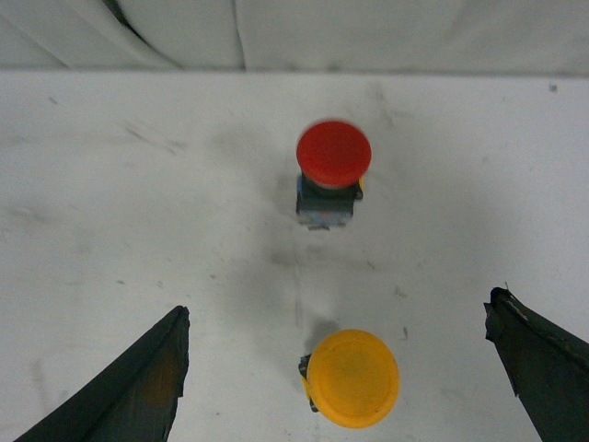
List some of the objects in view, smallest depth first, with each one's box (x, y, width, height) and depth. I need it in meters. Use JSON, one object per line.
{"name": "orange round button", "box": [306, 330, 93, 98], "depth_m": 0.148}
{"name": "red round button", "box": [296, 120, 76, 68], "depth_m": 0.185}

